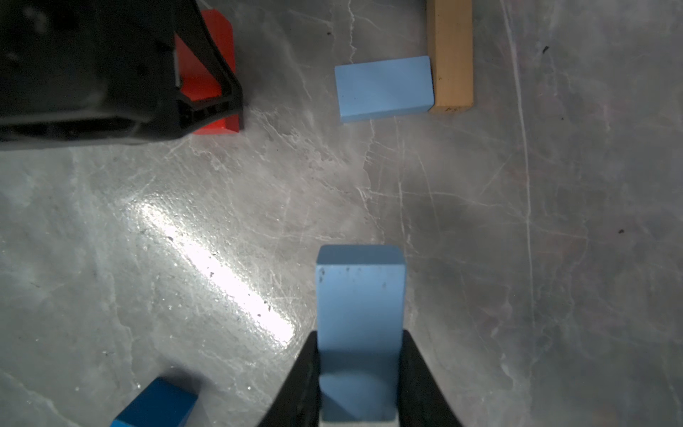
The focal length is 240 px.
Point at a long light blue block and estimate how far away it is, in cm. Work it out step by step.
Pixel: (382, 88)
Edge pixels: (337, 94), (431, 83)
Apparent size = sqrt((431 - 337)^2 + (94 - 83)^2) = 95 px
True size ≈ 6.0 cm
Depth = focal length * true size / apparent size = 240 * 6.0 / 95 = 15.2 cm
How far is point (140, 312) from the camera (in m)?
0.16
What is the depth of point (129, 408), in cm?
13.7
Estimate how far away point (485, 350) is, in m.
0.17
